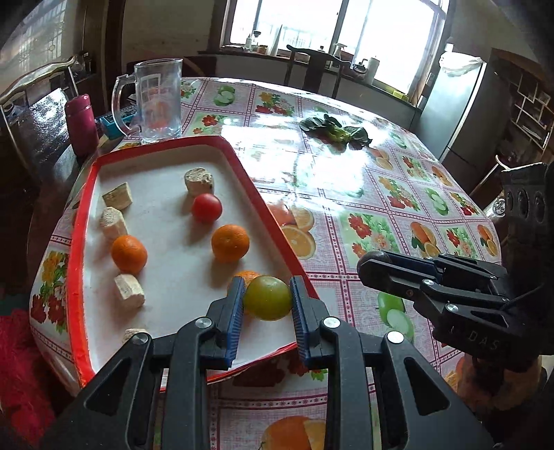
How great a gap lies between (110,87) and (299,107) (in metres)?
1.660

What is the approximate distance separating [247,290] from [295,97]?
54.0cm

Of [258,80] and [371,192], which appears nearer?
[371,192]

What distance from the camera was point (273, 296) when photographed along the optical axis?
0.107 meters

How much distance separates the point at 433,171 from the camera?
47.0cm

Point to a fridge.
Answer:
[454, 111]

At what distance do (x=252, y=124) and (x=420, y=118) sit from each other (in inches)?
71.45

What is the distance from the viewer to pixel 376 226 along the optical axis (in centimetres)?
28.2

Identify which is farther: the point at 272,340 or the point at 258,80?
the point at 258,80

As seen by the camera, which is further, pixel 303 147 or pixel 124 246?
pixel 303 147

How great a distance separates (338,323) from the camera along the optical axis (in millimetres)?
77

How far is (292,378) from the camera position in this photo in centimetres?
14.3

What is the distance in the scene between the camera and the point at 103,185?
0.766 feet

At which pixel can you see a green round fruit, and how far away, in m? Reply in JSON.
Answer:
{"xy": [267, 297], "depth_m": 0.107}

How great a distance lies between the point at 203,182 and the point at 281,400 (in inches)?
9.14

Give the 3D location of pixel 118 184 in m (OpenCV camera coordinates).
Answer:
(-0.205, -0.059, 0.241)

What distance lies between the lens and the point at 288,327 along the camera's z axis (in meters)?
0.171

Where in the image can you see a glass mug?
[158, 100]

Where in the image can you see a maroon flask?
(80, 125)

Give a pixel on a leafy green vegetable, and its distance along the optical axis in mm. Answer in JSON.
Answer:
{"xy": [336, 130], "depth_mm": 418}

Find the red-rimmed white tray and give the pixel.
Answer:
(83,277)

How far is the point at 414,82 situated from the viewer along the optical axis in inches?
47.99

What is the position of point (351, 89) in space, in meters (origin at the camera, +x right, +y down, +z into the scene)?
(0.662, -1.074, 1.314)
